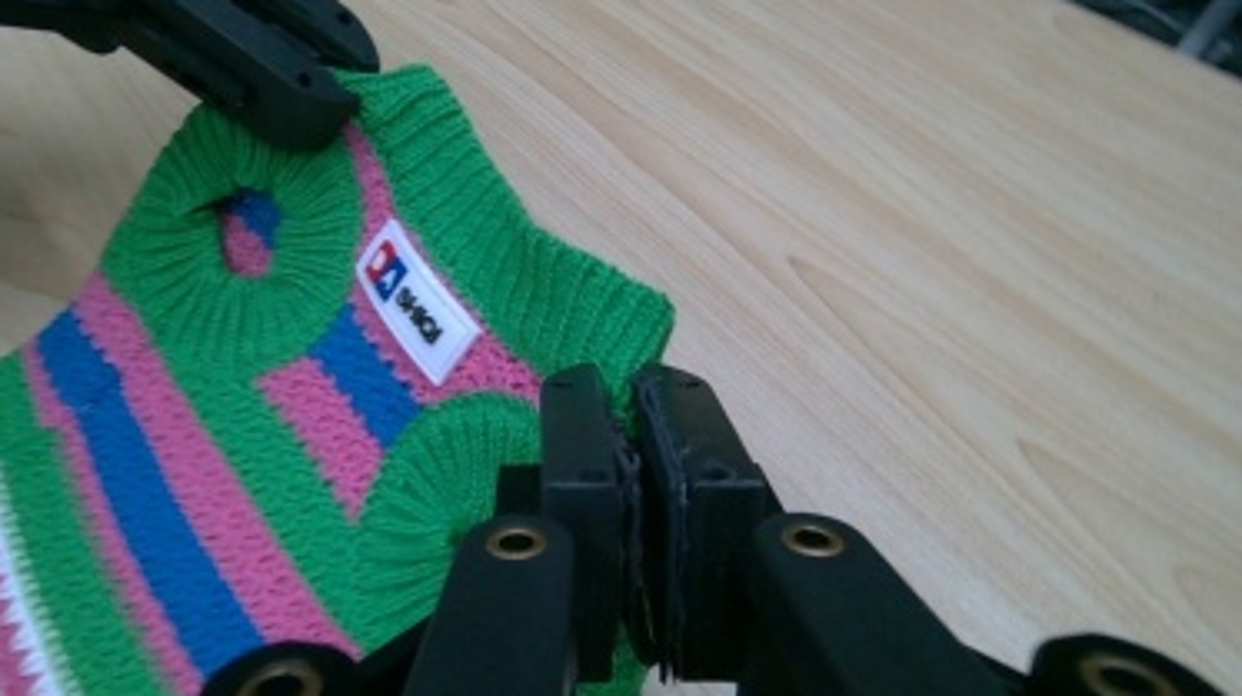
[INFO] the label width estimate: 0.013 metres
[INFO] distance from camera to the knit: 0.156 metres
